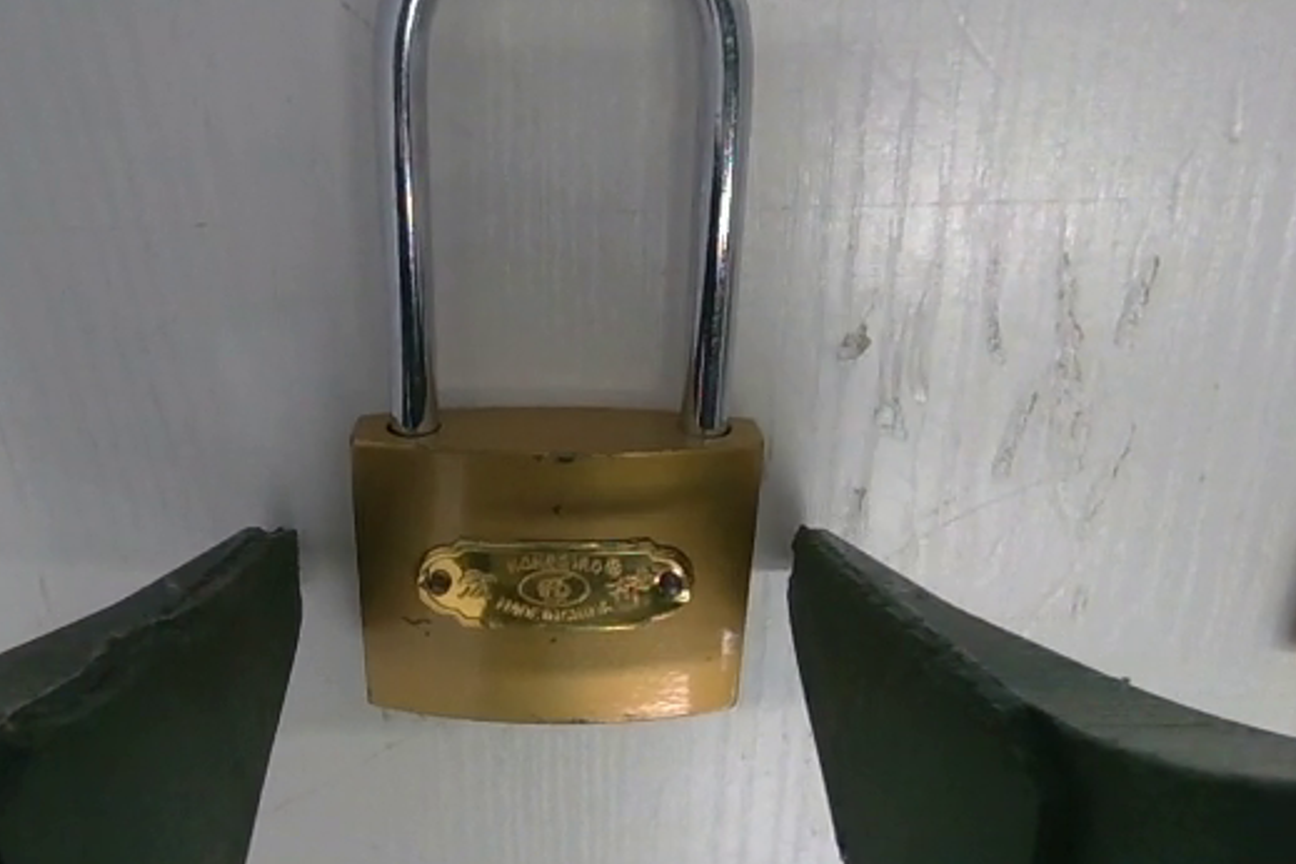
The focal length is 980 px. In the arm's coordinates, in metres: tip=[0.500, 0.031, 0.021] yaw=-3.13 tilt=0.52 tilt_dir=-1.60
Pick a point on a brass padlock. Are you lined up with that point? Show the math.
Brass padlock: at (553, 555)
Where the gripper would land: (541, 545)
Gap right in the picture: about 0.001 m
Gap up in the picture: about 0.005 m
Picture right, in the arm's axes = (cos(yaw), sin(yaw)) = (cos(-3.13), sin(-3.13)) = (-1.000, -0.012)
Picture up, in the arm's axes = (-sin(yaw), cos(yaw)) = (0.012, -1.000)
Move = gap right * picture right + gap up * picture up = 0.001 * (-1.000, -0.012) + 0.005 * (0.012, -1.000) = (-0.001, -0.005) m
Target = tip + move = (0.500, 0.031) + (-0.001, -0.005) = (0.499, 0.026) m
Distance to move = sqrt((-0.001)^2 + (-0.005)^2) = 0.005 m
Lined up (within 0.02 m)? 0.005 < 0.02, so yes
